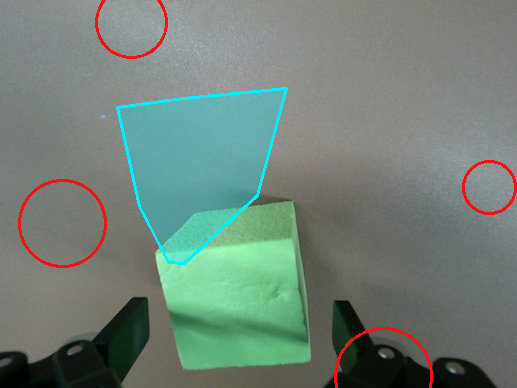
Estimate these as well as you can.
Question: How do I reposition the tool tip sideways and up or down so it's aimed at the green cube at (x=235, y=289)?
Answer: left by 1mm, up by 25mm

